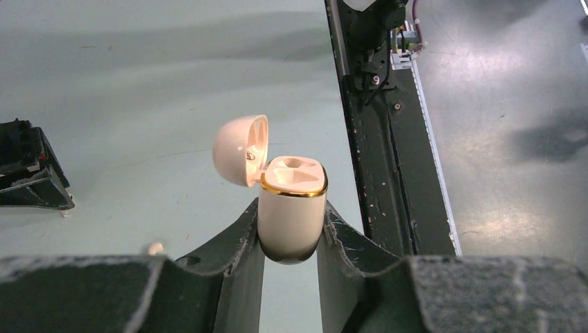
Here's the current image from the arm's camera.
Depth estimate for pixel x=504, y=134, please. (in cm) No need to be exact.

49

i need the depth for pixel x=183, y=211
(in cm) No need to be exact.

41

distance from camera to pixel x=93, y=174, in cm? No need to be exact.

41

